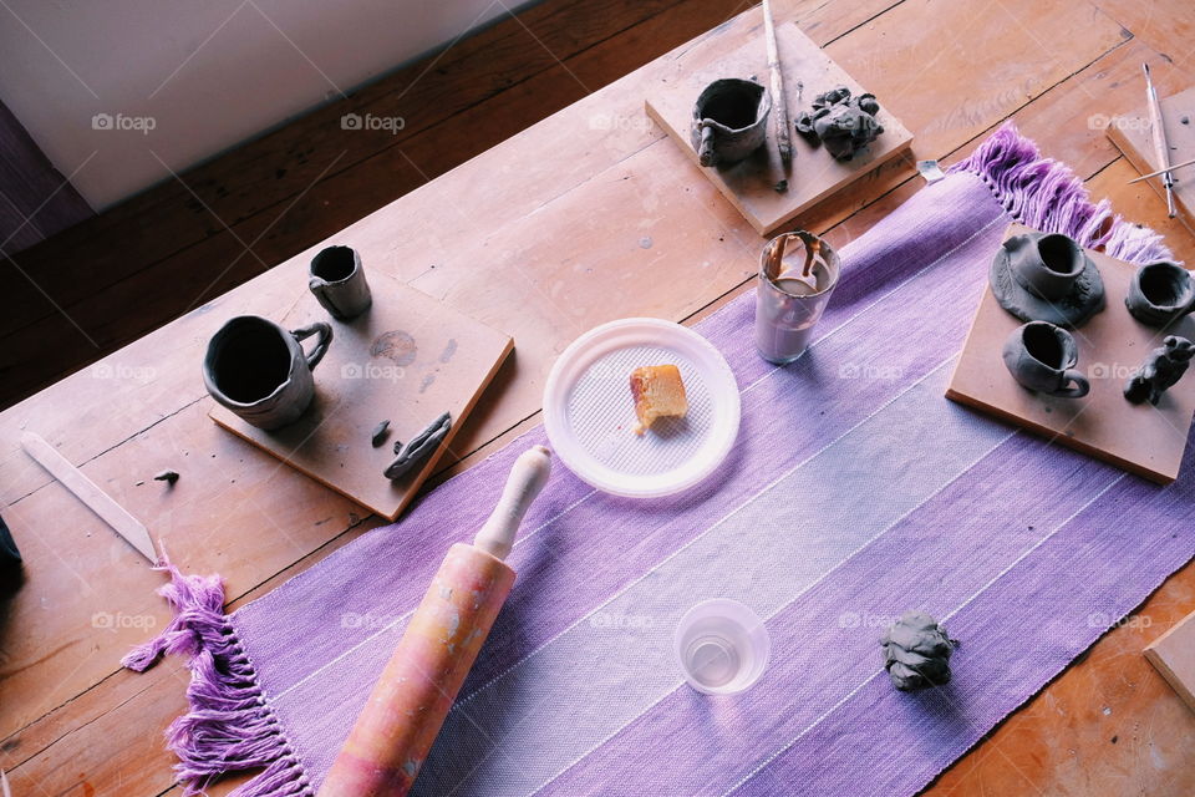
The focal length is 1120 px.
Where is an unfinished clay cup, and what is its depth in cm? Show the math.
Pixel: (263, 369)
Endpoints: (203, 372), (319, 363)
Size in pixels = √((319 − 203)² + (372 − 363)²) = 116 px
Real size ≈ 8.9 cm
Distance = focal length × real size / size in pixels = 1120 × 8.9 / 116 = 85.9 cm
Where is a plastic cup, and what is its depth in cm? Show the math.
Pixel: (792, 293)
Endpoints: (774, 363), (808, 233)
Size in pixels = √((808 − 774)² + (363 − 233)²) = 134 px
Real size ≈ 10.7 cm
Distance = focal length × real size / size in pixels = 1120 × 10.7 / 134 = 89.4 cm
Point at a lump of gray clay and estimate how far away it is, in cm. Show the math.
Pixel: (840, 122)
Endpoints: (797, 125), (878, 120)
Size in pixels = √((878 − 797)² + (125 − 120)²) = 81 px
Real size ≈ 7.0 cm
Distance = focal length × real size / size in pixels = 1120 × 7.0 / 81 = 96.8 cm
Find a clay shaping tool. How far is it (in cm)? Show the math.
Pixel: (1159, 140)
Endpoints: (1145, 64), (1173, 217)
Size in pixels = √((1173 − 1145)² + (217 − 64)²) = 156 px
Real size ≈ 13.6 cm
Distance = focal length × real size / size in pixels = 1120 × 13.6 / 156 = 97.6 cm
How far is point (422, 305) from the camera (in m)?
0.93
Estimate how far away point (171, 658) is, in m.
0.84
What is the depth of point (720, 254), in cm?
95.9
